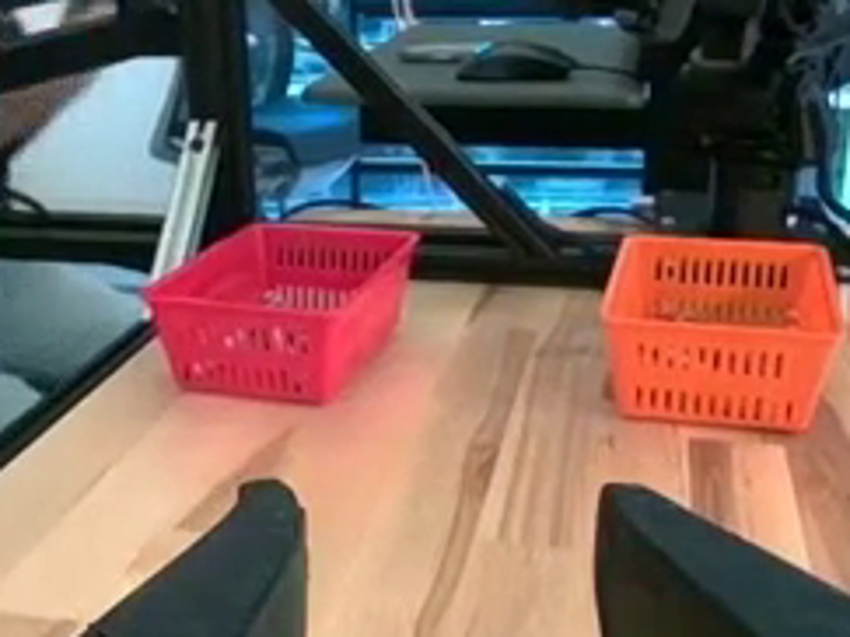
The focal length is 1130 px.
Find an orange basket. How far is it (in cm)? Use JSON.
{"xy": [732, 295], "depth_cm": 65.8}
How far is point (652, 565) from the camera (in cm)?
8.9
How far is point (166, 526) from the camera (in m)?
0.482
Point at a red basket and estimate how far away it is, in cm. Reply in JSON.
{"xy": [274, 351], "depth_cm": 58.7}
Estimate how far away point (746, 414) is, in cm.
55.0
